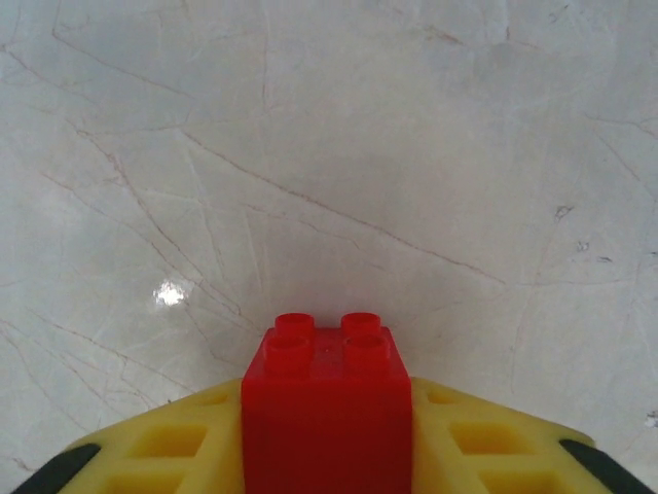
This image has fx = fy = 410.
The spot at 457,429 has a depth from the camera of 69mm.
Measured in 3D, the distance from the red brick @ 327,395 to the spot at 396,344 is 37mm.
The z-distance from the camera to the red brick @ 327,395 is 74mm.
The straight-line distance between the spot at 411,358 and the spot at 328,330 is 23mm.
